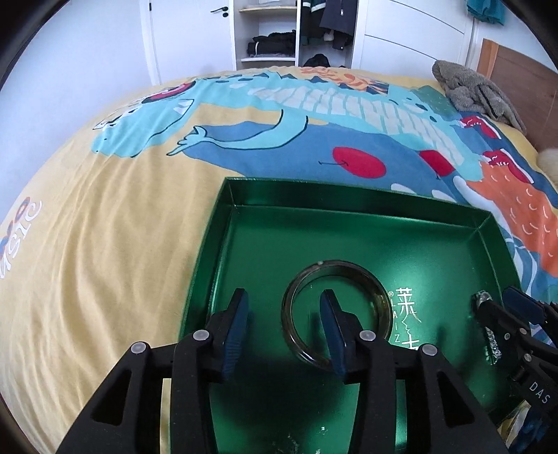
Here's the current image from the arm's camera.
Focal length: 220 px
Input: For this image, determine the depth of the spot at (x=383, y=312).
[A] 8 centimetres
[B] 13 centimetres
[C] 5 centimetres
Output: B
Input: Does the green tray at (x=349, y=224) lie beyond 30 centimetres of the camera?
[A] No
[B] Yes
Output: A
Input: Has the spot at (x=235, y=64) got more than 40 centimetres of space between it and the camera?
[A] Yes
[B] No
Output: A
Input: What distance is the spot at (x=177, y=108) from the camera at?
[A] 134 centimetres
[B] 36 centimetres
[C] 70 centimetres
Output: B
